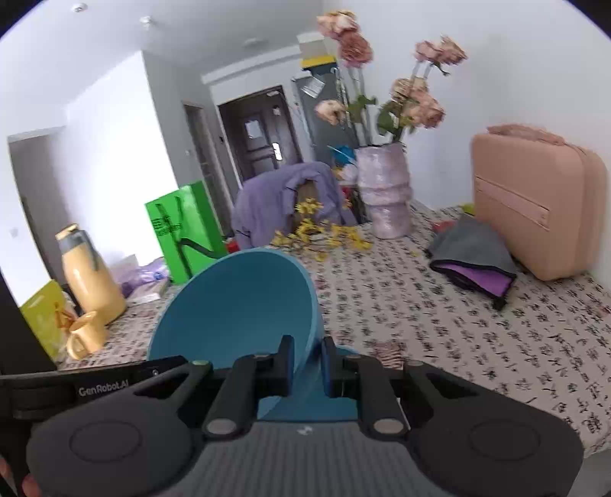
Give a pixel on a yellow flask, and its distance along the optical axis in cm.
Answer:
(92,283), 65.0 cm

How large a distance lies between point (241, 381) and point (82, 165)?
13.055 ft

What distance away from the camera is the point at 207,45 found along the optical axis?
2562 mm

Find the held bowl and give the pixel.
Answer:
(344, 405)

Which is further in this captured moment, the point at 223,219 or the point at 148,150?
the point at 223,219

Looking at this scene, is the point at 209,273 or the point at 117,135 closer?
the point at 209,273

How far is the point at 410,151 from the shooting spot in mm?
1370

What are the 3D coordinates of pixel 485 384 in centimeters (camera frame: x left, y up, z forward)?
(-21.4, -13.0, 27.2)

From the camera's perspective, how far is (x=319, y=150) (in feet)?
10.073

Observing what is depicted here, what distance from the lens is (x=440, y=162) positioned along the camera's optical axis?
1031mm

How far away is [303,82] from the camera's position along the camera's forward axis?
264.3 cm

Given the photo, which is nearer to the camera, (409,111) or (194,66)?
(409,111)

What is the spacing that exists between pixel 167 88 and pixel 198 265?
10.617 ft

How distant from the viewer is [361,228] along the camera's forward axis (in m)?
0.831

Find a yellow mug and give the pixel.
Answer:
(86, 337)

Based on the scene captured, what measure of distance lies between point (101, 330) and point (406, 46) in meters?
1.531

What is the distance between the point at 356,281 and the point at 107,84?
363.1 cm

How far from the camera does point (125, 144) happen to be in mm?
2468

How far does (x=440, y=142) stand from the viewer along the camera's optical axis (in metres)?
0.952

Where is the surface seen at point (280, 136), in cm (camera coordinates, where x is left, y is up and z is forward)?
(45.4, 246.0, 457.7)
